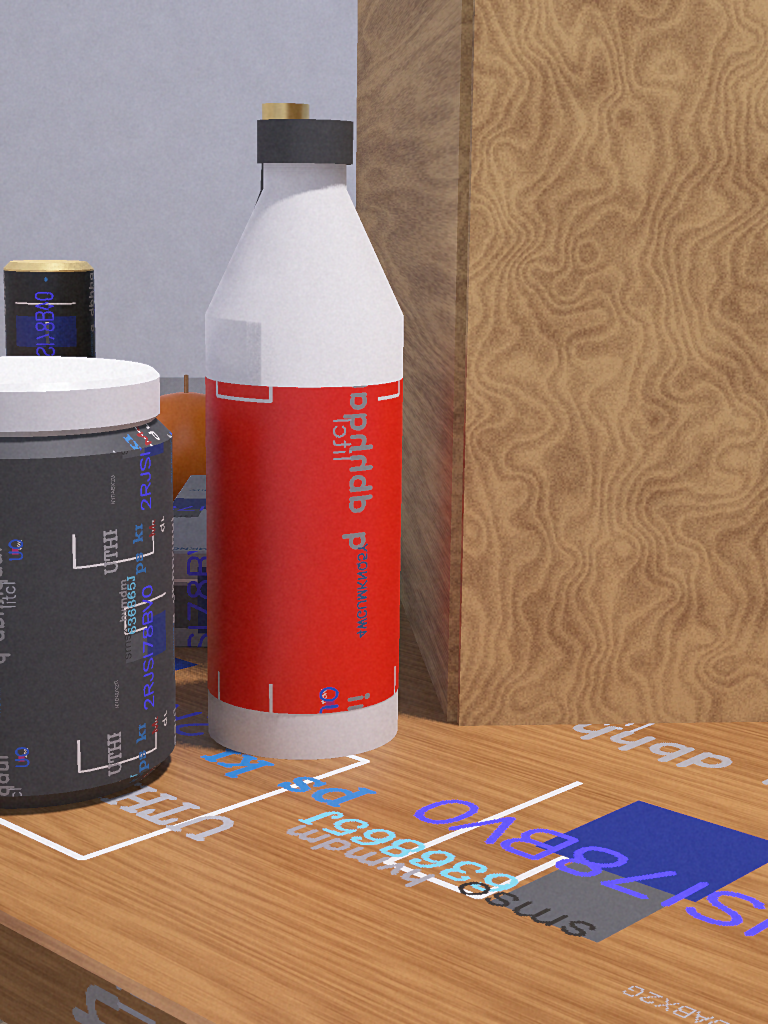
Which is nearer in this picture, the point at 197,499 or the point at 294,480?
the point at 294,480

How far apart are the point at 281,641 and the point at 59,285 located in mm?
506

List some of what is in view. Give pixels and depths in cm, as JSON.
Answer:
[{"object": "bottle", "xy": [303, 466], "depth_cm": 50.0}]

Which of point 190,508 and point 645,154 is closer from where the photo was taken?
point 645,154

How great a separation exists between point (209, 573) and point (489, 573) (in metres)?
0.092

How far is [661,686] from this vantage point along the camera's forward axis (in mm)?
556

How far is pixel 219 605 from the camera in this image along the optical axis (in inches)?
20.57

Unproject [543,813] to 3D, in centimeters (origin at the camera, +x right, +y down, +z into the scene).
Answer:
(4.6, 8.7, 47.5)

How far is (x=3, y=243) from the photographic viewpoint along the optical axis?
4.458 meters

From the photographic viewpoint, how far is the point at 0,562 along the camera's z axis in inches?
17.87

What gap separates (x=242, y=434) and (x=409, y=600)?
0.199 metres

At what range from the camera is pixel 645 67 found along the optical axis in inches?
20.36

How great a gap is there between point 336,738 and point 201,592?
0.455 feet

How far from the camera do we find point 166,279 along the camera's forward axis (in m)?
4.411

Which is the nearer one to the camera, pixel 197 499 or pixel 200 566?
pixel 200 566

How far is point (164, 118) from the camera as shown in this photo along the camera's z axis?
433.2 cm

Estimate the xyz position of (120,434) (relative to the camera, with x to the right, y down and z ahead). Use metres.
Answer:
(-0.075, -0.022, 0.469)

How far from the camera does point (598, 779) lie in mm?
504
